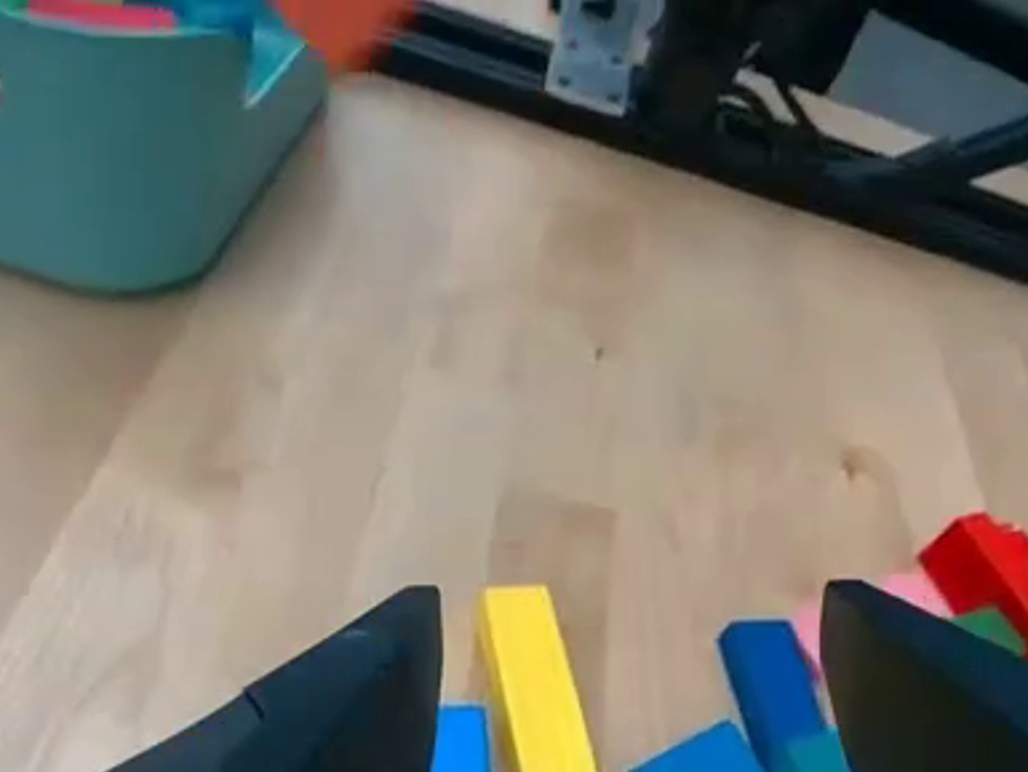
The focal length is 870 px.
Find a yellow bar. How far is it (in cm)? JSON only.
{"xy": [532, 682], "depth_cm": 28.0}
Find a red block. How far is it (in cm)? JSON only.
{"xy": [978, 559], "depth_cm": 35.4}
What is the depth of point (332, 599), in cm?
29.4
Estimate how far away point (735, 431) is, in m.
0.403
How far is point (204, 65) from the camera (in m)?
0.284
